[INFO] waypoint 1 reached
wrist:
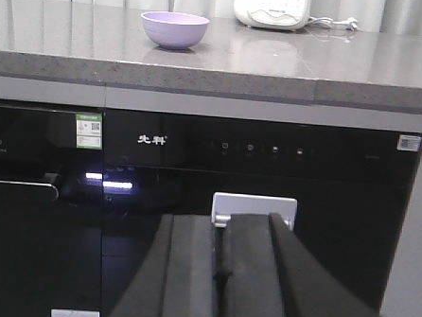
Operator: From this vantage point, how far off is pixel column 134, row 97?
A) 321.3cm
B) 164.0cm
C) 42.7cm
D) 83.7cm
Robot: D) 83.7cm
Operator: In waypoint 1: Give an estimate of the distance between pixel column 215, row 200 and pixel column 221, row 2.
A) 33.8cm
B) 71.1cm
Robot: B) 71.1cm
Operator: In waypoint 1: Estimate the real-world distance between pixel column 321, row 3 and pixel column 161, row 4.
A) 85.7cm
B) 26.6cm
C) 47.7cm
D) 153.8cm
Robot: C) 47.7cm
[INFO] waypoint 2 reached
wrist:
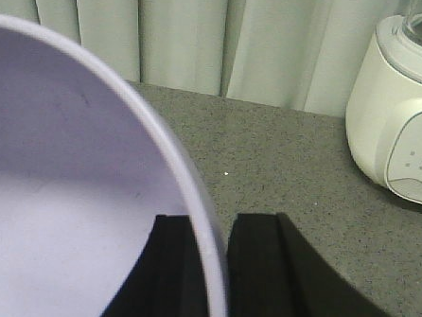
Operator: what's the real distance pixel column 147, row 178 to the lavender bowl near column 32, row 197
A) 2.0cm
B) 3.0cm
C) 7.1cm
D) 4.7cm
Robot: D) 4.7cm
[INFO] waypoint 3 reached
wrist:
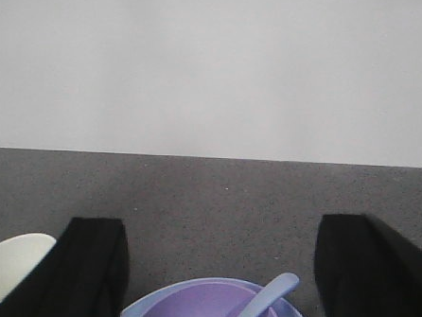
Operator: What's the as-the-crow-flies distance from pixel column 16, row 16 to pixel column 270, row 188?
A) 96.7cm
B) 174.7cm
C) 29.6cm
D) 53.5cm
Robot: D) 53.5cm
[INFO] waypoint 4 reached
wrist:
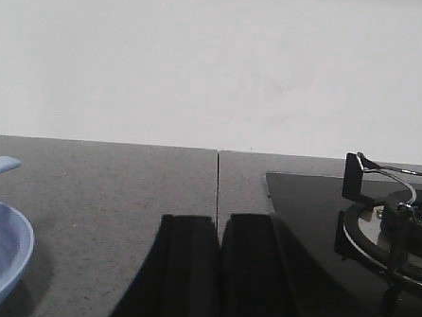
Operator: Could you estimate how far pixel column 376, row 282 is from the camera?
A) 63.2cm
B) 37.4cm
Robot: B) 37.4cm
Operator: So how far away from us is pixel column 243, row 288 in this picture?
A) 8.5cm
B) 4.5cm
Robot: A) 8.5cm
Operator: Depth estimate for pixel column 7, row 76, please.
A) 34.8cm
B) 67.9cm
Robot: B) 67.9cm
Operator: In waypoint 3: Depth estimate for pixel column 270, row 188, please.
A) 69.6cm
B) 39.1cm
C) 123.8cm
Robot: A) 69.6cm
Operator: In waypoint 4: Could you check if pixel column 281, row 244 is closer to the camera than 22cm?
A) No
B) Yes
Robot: B) Yes
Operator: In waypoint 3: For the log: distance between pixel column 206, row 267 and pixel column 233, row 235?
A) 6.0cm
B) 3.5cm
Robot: A) 6.0cm
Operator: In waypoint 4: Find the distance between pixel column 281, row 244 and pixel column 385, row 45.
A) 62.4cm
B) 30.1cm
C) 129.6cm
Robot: A) 62.4cm
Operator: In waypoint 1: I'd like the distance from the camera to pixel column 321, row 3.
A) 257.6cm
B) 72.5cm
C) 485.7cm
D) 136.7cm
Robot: D) 136.7cm
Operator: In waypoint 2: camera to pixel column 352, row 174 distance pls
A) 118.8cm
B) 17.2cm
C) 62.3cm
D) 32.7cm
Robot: C) 62.3cm
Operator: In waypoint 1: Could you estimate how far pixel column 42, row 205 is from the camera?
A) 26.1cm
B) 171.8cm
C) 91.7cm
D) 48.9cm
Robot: C) 91.7cm
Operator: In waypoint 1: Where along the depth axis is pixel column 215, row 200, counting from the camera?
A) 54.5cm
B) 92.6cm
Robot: B) 92.6cm
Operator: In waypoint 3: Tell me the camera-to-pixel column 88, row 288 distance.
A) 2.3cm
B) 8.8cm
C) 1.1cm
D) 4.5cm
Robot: B) 8.8cm
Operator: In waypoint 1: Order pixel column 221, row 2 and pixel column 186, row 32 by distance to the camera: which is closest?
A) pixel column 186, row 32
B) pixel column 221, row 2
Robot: A) pixel column 186, row 32
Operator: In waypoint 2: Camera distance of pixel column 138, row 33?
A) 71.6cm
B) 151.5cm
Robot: A) 71.6cm
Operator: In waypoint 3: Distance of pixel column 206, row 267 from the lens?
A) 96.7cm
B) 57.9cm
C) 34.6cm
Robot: B) 57.9cm
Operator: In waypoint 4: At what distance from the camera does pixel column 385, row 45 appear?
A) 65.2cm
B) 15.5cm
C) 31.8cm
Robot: A) 65.2cm
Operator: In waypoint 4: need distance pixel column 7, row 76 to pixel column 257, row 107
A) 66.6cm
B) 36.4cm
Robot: B) 36.4cm
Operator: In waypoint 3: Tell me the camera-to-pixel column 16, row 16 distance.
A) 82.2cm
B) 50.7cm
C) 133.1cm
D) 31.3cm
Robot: A) 82.2cm
